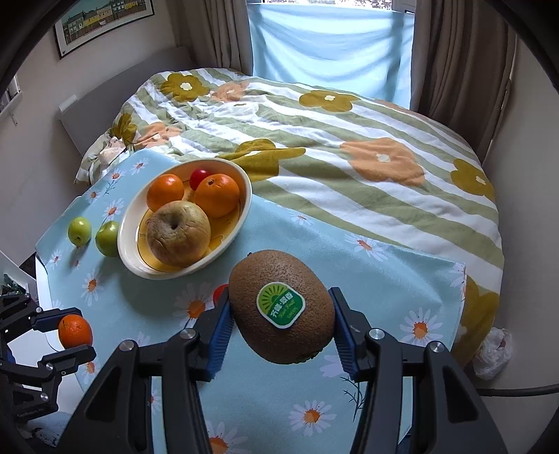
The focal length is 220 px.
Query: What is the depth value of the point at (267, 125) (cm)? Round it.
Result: About 77 centimeters
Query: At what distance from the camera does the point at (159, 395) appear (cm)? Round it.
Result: About 16 centimeters
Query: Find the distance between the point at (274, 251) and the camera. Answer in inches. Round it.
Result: About 5 inches
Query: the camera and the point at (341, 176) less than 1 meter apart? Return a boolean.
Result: True
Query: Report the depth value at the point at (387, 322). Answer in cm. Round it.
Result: About 19 centimeters
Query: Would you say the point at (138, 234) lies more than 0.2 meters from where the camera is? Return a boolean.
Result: True
